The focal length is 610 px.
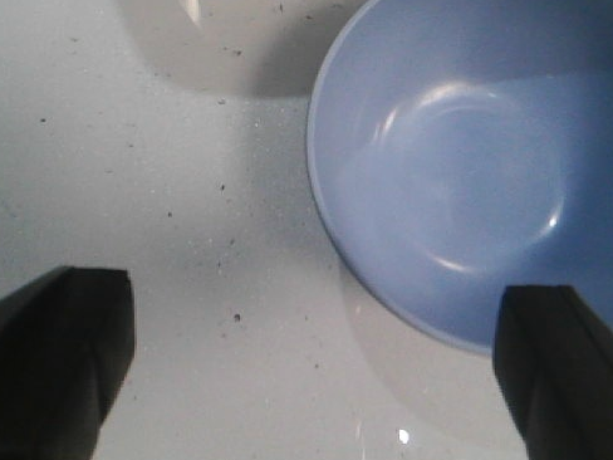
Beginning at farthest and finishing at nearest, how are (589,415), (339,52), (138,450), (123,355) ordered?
(138,450) → (339,52) → (123,355) → (589,415)

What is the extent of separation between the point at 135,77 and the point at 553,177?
179 millimetres

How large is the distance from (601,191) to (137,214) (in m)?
0.183

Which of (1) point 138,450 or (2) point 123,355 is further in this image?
(1) point 138,450

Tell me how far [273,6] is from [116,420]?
0.587 feet

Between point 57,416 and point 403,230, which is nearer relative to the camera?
point 57,416

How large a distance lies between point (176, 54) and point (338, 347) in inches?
5.51

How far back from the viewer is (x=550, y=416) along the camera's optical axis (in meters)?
0.085

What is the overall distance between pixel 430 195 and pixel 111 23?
0.155 meters

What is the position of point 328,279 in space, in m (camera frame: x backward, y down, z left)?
(-0.248, 0.020, -0.009)

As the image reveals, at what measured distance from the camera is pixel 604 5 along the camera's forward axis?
209 millimetres

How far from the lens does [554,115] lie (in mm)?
244

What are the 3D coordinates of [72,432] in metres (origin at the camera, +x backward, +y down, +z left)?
(-0.083, 0.026, 0.030)

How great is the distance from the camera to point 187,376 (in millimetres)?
245

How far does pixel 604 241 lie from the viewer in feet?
0.740

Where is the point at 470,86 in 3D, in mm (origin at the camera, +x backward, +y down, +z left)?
(-254, -61, -69)

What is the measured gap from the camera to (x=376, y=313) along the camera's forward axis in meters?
0.246

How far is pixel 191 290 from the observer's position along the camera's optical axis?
0.249m

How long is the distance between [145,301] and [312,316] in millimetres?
66

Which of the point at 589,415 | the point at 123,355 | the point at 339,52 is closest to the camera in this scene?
the point at 589,415

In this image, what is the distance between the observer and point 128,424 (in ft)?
0.797

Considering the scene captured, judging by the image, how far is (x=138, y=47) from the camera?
0.863ft

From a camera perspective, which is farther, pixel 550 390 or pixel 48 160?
pixel 48 160
